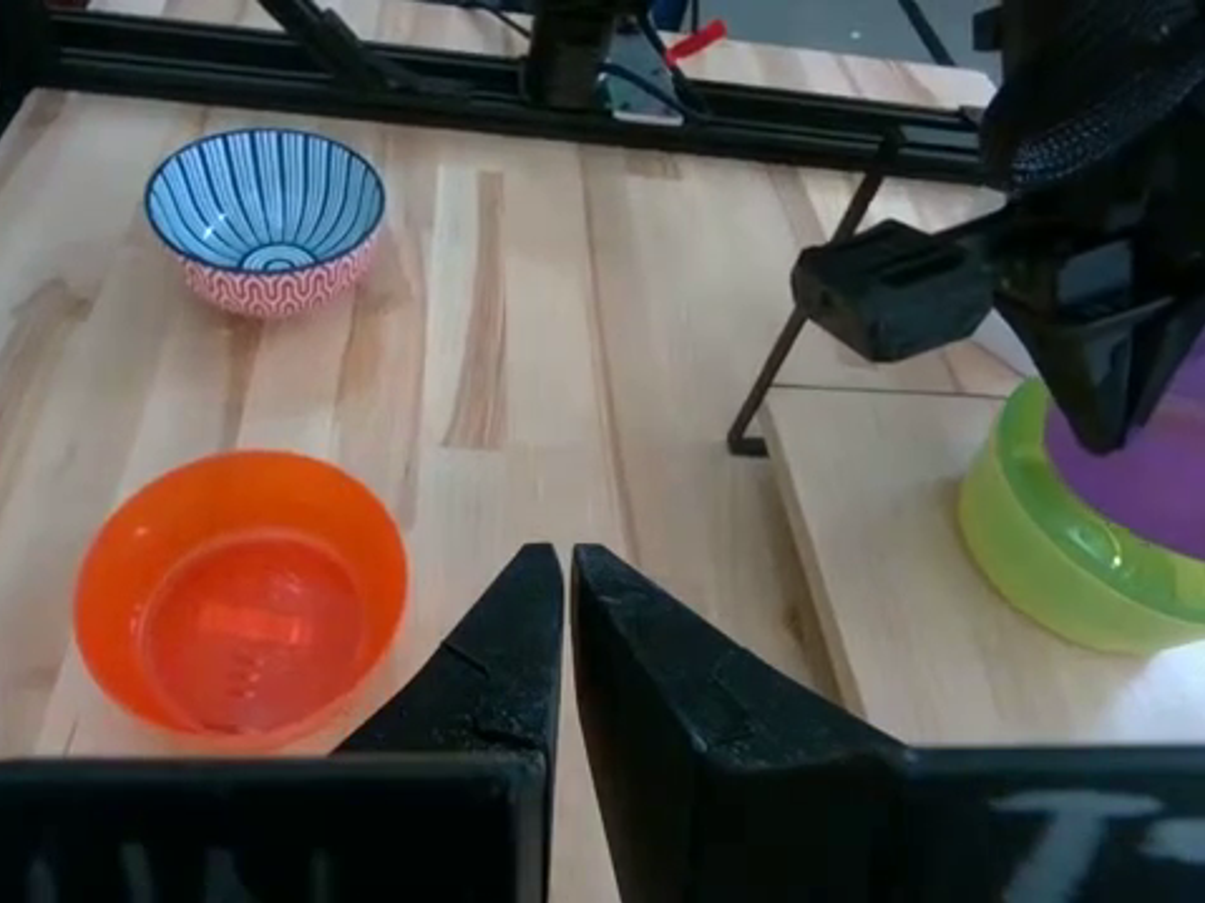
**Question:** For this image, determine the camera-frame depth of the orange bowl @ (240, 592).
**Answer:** ~33.8 cm.

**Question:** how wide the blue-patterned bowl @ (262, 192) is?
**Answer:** ~11.4 cm.

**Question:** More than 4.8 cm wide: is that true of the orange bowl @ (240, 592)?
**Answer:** Yes.

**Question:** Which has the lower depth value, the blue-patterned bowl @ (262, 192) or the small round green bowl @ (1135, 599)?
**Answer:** The small round green bowl.

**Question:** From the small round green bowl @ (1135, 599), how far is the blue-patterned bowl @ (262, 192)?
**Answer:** ~44.2 cm.

